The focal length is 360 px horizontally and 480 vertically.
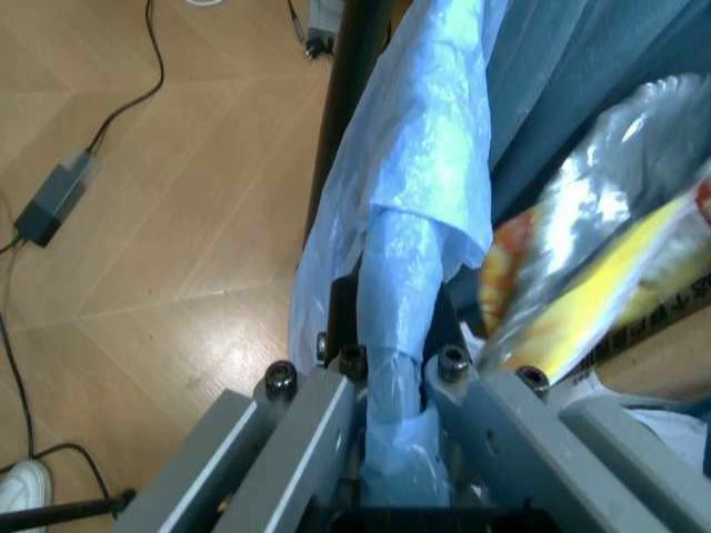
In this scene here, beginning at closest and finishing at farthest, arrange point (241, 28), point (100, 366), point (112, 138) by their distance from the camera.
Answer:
1. point (100, 366)
2. point (112, 138)
3. point (241, 28)

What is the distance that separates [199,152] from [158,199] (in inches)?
4.56

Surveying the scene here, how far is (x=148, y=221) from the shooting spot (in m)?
0.744

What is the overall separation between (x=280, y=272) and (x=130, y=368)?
317 mm

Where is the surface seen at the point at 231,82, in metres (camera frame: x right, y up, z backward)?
(-0.286, 0.329, -0.843)

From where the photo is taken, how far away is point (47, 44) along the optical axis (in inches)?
30.91

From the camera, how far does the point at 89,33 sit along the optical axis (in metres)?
0.805

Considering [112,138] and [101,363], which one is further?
[112,138]

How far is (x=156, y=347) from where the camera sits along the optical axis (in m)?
0.699

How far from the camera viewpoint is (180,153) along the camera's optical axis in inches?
30.94

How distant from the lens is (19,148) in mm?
731

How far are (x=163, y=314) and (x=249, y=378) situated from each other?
7.68 inches

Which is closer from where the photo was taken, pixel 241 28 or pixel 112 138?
pixel 112 138

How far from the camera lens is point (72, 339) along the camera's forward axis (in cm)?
67.6

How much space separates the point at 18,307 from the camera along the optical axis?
2.207 feet

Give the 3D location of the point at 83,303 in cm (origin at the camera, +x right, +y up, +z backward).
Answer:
(-52.4, -5.1, -69.2)

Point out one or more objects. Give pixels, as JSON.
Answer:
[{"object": "blue bag", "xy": [406, 334]}]

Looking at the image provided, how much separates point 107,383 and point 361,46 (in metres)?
0.659
